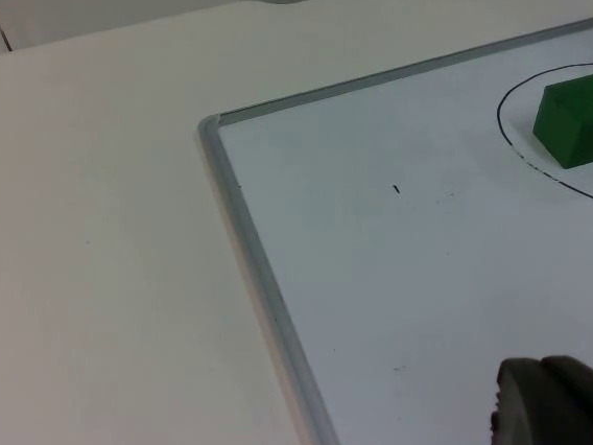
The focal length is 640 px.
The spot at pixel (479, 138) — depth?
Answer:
The spot at pixel (479, 138) sits about 55.9 centimeters away.
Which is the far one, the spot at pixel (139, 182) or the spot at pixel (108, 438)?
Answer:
The spot at pixel (139, 182) is deeper.
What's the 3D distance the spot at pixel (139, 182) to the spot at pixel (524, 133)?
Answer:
Estimated: 33.5 centimeters.
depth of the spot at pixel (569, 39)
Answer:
I'd estimate 65.0 centimeters.
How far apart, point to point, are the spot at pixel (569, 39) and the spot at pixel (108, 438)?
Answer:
About 56.1 centimeters apart.
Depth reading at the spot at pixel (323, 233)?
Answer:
I'd say 49.8 centimeters.
